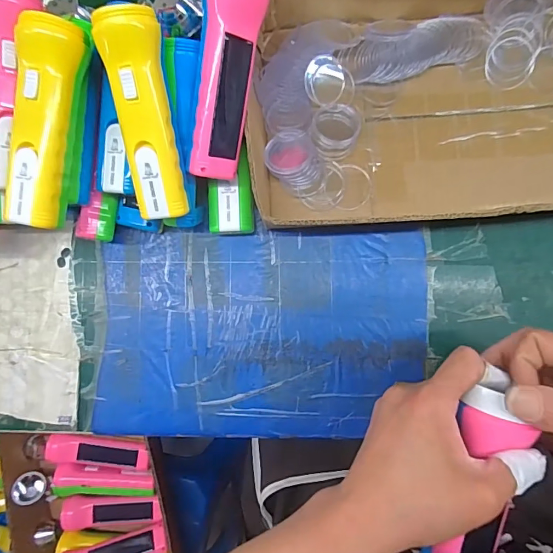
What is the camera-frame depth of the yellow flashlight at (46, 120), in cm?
32.3
